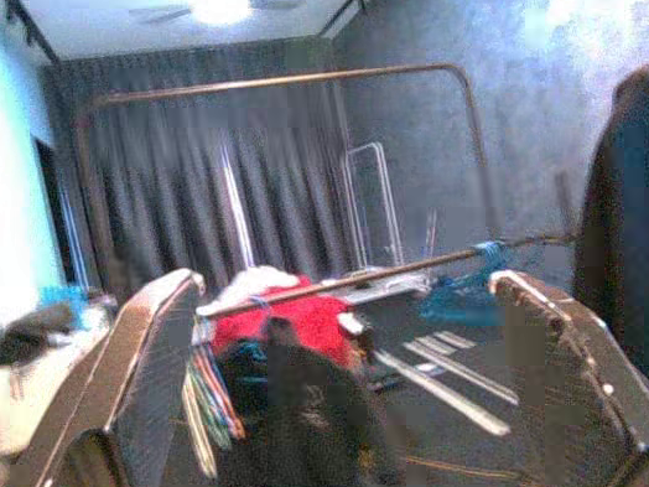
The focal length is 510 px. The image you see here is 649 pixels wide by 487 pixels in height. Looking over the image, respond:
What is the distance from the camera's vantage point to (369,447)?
902 mm

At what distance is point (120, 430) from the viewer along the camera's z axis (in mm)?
70

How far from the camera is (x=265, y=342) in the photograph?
953mm

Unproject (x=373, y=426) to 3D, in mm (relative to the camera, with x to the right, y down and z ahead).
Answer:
(86, 327, 907)

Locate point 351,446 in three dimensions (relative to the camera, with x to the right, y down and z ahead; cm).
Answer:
(4.7, 36.9, 92.4)

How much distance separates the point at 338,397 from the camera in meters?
0.926

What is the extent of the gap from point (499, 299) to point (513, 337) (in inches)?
0.44

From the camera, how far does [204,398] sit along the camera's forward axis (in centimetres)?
91.8

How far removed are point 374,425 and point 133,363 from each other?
897 millimetres

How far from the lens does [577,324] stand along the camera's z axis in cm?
8.6

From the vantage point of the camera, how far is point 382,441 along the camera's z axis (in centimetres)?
89.9

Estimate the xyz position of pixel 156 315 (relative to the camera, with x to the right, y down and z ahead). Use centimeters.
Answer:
(-2.9, 1.2, 8.6)

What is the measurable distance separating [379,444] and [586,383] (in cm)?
88.4

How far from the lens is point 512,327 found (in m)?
0.104

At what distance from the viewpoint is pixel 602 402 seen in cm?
7.5
